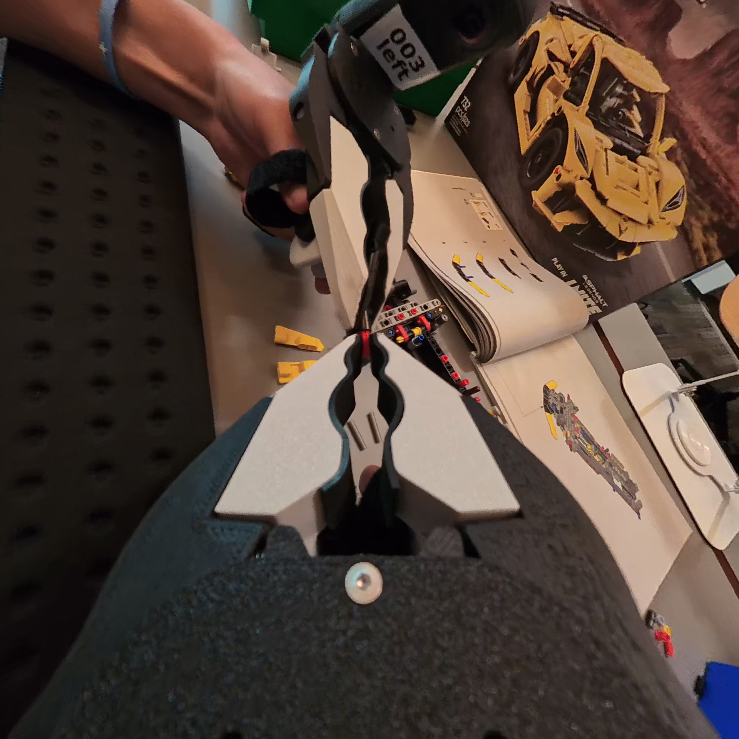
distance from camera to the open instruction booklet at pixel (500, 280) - 34.7 cm
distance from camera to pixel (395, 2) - 15.0 cm
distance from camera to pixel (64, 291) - 16.7 cm
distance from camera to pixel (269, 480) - 7.0 cm
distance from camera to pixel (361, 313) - 15.4 cm
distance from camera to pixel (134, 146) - 21.9 cm
